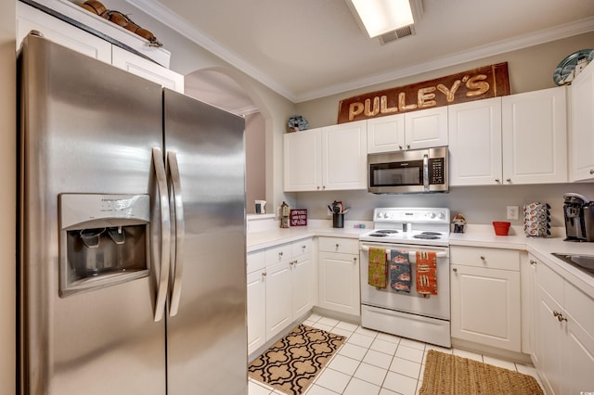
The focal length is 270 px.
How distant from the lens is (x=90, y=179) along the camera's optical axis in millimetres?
817

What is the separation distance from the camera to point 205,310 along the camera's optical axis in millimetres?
1188

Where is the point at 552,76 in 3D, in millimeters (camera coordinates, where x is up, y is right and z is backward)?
(1030, 2175, -2281)

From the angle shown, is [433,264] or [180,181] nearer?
[180,181]

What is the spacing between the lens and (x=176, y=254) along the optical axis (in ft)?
3.34

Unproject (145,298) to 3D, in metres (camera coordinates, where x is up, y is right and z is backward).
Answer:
(-0.36, -0.54, -0.96)

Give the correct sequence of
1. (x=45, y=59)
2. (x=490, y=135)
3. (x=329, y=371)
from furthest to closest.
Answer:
(x=490, y=135) > (x=329, y=371) > (x=45, y=59)

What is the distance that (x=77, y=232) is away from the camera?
2.74 ft

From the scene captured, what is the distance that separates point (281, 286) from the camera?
2.31 m

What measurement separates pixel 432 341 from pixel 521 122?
193cm

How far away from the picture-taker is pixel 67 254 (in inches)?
31.1

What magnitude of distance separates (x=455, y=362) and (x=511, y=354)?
0.43 metres

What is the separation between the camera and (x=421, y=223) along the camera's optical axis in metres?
2.70

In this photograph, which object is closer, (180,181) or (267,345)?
(180,181)

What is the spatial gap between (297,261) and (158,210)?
1.72m

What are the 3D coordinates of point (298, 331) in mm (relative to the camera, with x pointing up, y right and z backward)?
(-1245, 13, -2490)

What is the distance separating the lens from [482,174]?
2.33 metres

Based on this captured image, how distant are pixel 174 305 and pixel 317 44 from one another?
92.2 inches

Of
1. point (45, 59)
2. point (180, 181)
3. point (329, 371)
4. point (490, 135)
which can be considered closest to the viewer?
point (45, 59)

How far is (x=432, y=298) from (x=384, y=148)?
1.45 metres

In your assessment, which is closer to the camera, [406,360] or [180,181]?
[180,181]

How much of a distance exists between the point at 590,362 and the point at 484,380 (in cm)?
95

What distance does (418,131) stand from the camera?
2588 millimetres
